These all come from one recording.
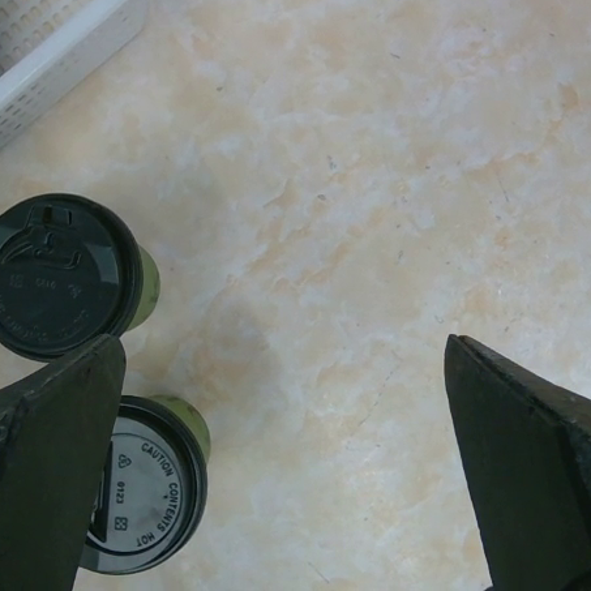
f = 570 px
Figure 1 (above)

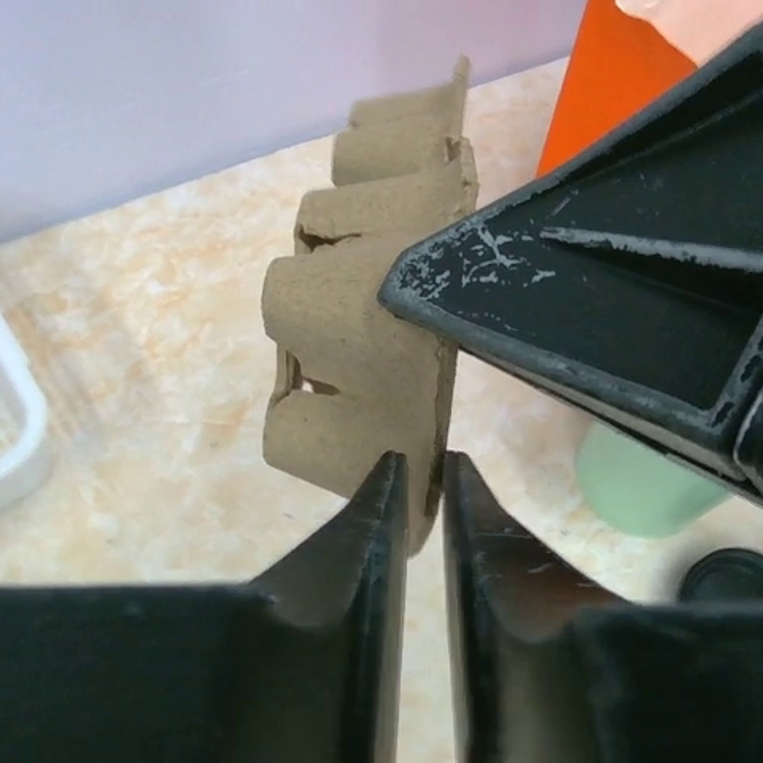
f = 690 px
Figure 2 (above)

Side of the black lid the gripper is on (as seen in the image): left
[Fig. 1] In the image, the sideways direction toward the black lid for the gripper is left.
